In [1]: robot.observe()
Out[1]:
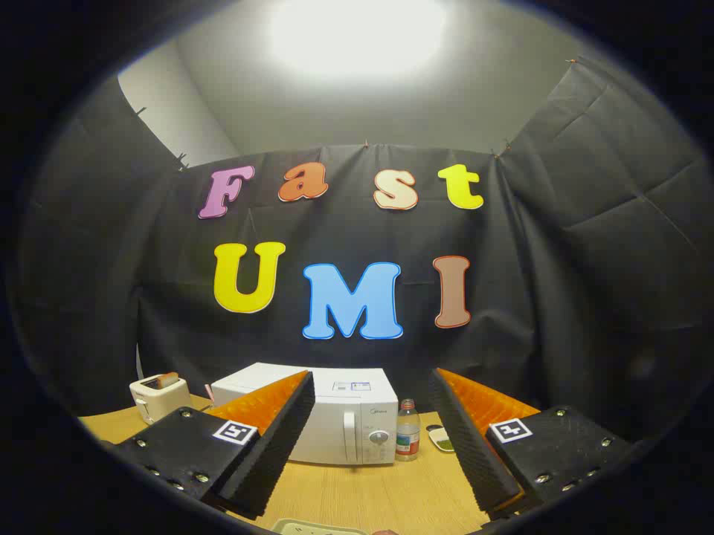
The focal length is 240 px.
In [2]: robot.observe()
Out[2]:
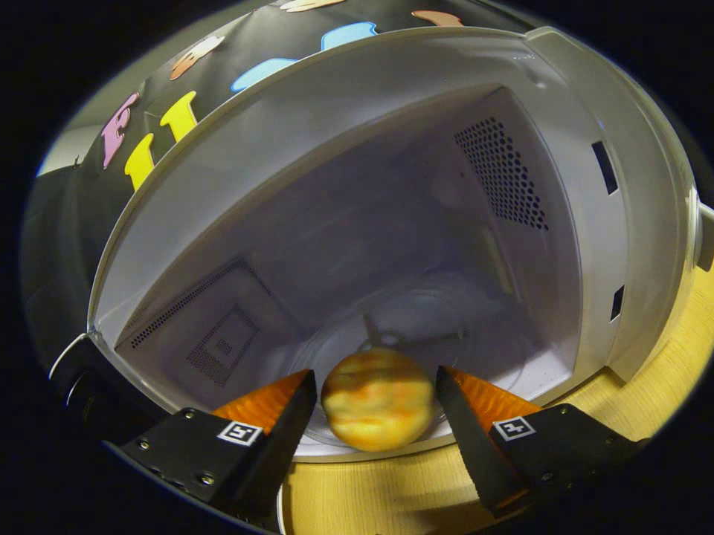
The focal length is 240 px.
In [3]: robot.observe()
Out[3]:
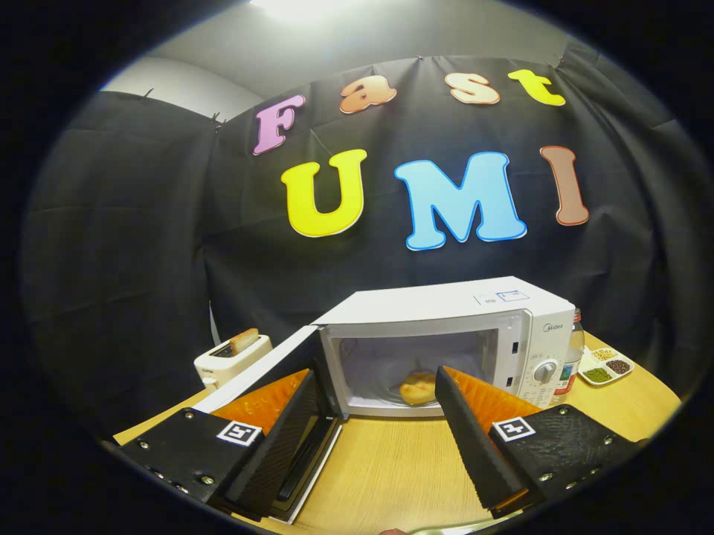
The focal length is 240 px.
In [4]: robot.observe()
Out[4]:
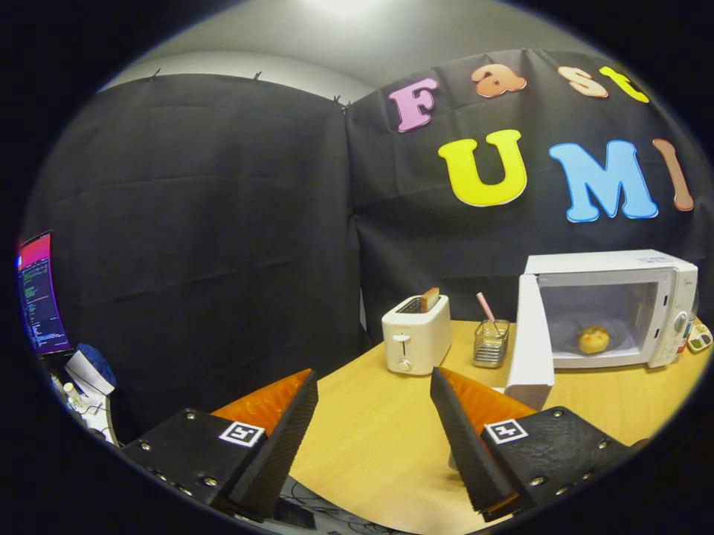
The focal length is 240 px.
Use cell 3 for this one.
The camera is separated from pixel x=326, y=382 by 34 centimeters.
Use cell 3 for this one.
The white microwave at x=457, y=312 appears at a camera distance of 30 centimeters.
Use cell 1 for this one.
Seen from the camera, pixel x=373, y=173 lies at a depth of 97 centimeters.
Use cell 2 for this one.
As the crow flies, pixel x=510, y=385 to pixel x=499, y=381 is 1 centimeter.
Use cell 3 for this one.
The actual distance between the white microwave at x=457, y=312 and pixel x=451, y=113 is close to 72 centimeters.
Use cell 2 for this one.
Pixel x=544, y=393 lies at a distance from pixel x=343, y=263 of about 24 centimeters.
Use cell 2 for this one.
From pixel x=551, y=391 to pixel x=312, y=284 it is 27 centimeters.
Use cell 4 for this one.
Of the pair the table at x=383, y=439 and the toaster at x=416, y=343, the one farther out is the toaster.
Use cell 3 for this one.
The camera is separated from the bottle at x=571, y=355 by 24 centimeters.
